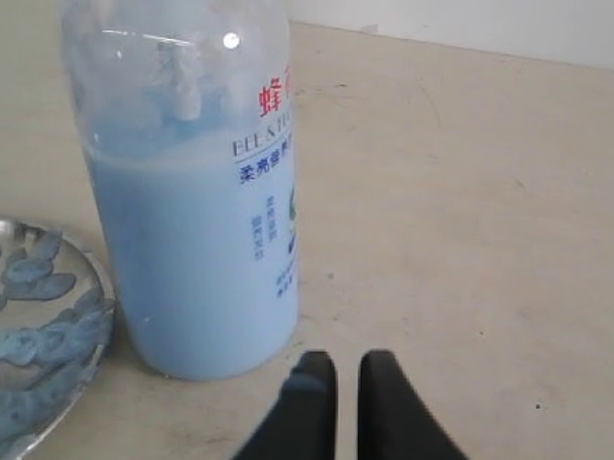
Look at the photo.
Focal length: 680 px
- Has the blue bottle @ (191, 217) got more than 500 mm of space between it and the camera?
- no
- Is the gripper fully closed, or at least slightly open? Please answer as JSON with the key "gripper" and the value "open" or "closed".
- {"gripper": "open"}
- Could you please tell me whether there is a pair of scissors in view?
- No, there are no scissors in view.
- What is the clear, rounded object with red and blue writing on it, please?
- A plastic bottle
